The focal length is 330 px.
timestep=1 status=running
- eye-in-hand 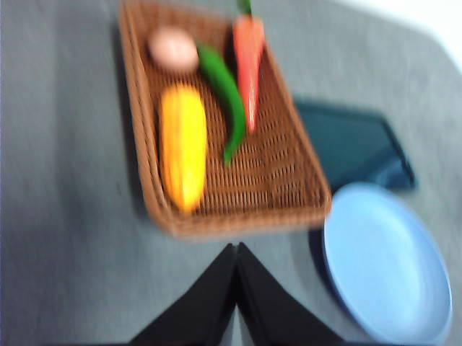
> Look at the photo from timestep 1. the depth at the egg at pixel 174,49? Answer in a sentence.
Its depth is about 15.0 inches.
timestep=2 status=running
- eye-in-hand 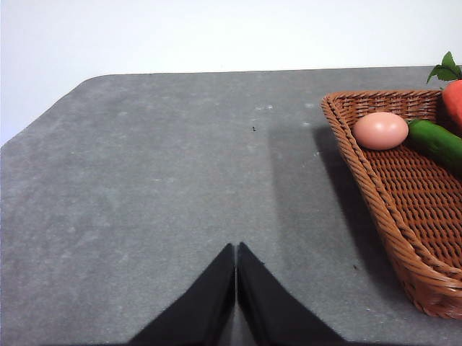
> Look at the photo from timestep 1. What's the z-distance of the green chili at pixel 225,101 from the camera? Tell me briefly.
15.6 inches.
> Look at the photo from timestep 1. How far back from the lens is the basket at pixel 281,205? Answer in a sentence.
It's about 14.3 inches away.
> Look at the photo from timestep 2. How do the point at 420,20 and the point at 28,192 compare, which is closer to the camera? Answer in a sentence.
The point at 28,192 is in front.
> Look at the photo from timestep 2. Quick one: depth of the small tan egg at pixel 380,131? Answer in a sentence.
It's 14.3 inches away.
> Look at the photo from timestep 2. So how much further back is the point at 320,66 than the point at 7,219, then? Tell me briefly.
Something like 14.8 inches.
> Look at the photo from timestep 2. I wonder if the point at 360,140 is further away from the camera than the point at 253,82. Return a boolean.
False
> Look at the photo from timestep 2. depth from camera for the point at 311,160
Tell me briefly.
Roughly 15.5 inches.
